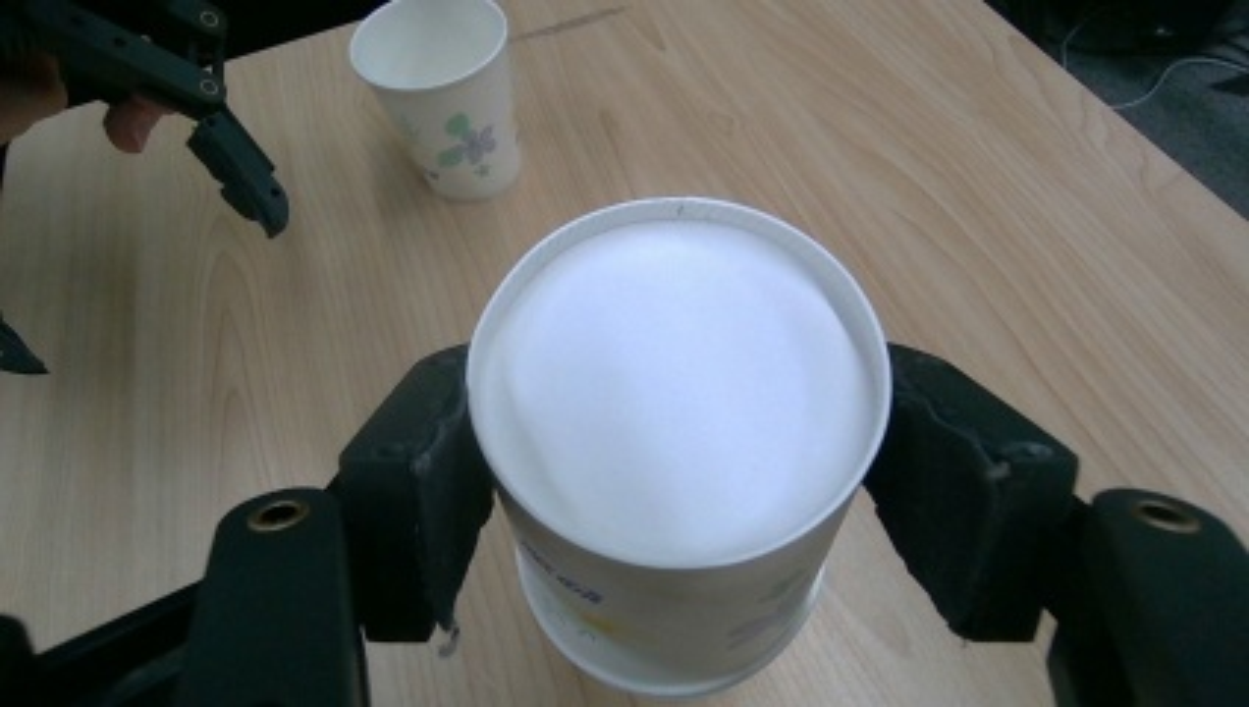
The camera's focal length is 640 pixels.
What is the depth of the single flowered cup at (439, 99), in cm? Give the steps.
Real size ≈ 5.9 cm
Edge pixels: (380, 105), (512, 93)
Size in the image = √((512 − 380)² + (105 − 93)²) = 133 px
Distance = focal length × real size / size in the image = 640 × 5.9 / 133 = 28.4 cm
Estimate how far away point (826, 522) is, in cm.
7.5
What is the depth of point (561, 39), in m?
0.405
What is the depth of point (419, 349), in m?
0.300
